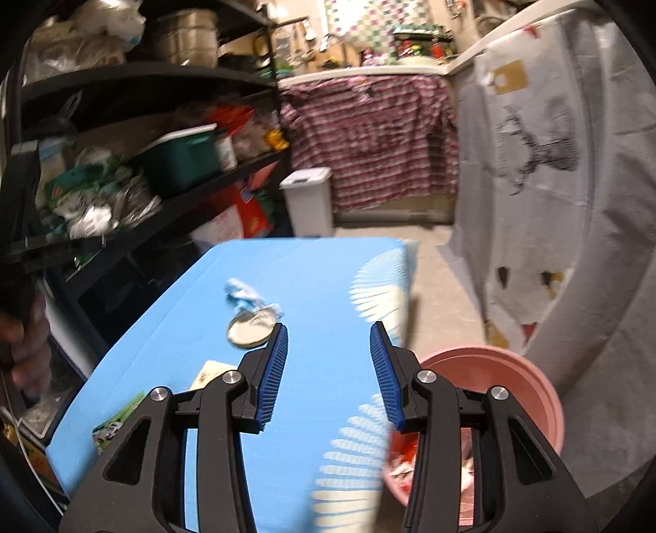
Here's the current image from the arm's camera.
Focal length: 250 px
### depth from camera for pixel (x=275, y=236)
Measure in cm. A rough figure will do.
116

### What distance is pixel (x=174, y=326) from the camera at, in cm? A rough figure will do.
37

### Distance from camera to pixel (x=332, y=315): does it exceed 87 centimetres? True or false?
False.

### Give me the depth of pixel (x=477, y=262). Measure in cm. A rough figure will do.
76

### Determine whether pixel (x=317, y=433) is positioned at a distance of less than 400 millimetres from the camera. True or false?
True.

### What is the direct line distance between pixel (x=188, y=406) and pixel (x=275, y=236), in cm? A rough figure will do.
113

